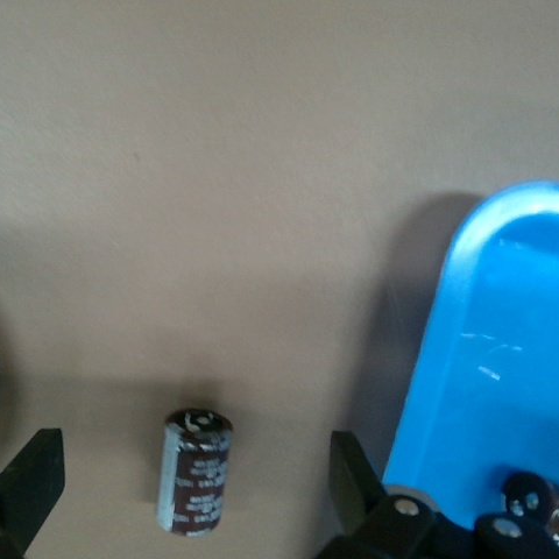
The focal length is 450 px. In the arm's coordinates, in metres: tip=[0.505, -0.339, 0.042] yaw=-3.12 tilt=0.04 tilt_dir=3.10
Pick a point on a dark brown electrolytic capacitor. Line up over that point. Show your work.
Dark brown electrolytic capacitor: at (532, 497)
Where the gripper would land: (198, 422)
Error right in the picture ≈ 0.151 m
Error up in the picture ≈ -0.041 m
Picture right, in the arm's axes = (cos(yaw), sin(yaw)) = (cos(-3.12), sin(-3.12)) = (-1.000, -0.022)
Picture up, in the arm's axes = (-sin(yaw), cos(yaw)) = (0.022, -1.000)
Move = error right * picture right + error up * picture up = 0.151 * (-1.000, -0.022) + (-0.041) * (0.022, -1.000) = (-0.152, 0.038) m
Target = tip + move = (0.505, -0.339) + (-0.152, 0.038) = (0.353, -0.301) m
Distance to move = sqrt((-0.152)^2 + 0.038^2) = 0.157 m
Lined up before moving (within 0.02 m)? 0.157 >= 0.02, so no
